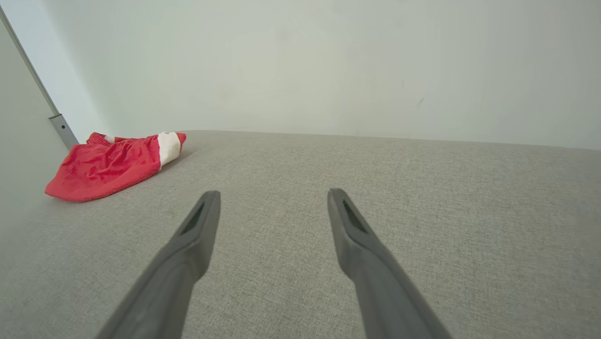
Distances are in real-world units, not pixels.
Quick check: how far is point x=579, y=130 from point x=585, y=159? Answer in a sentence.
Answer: From point x=579, y=130 to point x=585, y=159 it is 23.7cm.
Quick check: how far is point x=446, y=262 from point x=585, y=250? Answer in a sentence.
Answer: From point x=446, y=262 to point x=585, y=250 it is 9.0cm.
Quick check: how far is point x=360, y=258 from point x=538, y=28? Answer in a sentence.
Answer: From point x=360, y=258 to point x=538, y=28 it is 52.4cm.
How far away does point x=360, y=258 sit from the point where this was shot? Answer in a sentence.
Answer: From the lens, point x=360, y=258 is about 7.8cm away.
